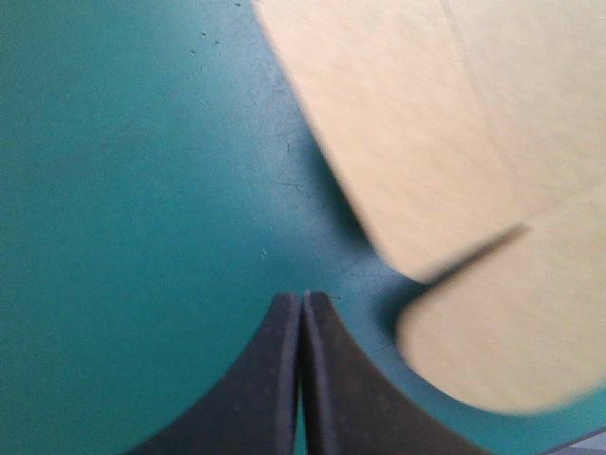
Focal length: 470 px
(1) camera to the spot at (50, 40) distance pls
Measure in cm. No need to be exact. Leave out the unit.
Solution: 30
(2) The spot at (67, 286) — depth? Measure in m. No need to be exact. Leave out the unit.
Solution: 0.29
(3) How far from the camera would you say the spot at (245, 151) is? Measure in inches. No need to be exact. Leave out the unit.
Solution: 11
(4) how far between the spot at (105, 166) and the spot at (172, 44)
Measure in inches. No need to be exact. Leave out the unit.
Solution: 3
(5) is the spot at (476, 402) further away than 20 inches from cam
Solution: No.
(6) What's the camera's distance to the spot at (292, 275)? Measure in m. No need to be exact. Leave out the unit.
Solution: 0.28
